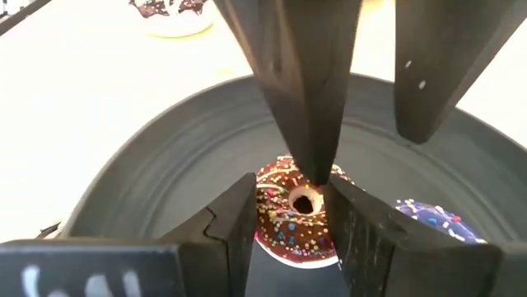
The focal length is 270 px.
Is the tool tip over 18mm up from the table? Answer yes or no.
yes

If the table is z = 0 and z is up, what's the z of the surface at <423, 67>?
around 72mm

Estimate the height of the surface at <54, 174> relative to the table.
around 0mm

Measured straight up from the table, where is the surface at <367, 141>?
around 19mm

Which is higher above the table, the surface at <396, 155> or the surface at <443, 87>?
the surface at <443, 87>

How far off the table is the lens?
around 124mm

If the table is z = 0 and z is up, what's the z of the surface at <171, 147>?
around 30mm

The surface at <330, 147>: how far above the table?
around 69mm

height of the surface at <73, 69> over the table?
around 0mm

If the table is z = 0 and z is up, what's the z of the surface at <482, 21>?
around 90mm

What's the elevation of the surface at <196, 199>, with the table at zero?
around 19mm

